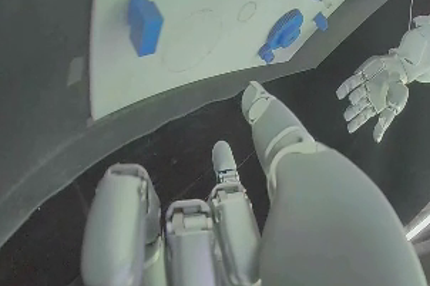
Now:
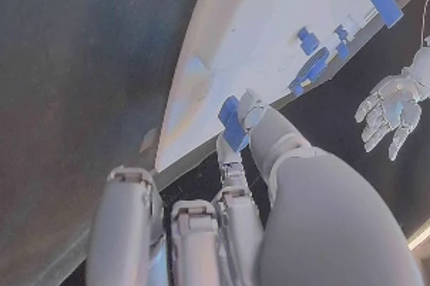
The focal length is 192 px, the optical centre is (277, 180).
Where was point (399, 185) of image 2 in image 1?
[384, 181]
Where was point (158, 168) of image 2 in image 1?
[95, 115]
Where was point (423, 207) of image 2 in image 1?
[409, 204]
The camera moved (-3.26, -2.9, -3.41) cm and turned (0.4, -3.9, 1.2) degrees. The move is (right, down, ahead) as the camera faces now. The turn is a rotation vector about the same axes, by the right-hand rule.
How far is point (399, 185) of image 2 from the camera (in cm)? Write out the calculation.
Match in image 1: (384, 181)
Lens distortion: too large to triangulate
Depth by eye ≈ 108.5 cm
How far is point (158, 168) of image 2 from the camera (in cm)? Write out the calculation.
Match in image 1: (95, 115)
Lens distortion: too large to triangulate
Depth by eye ≈ 15.7 cm
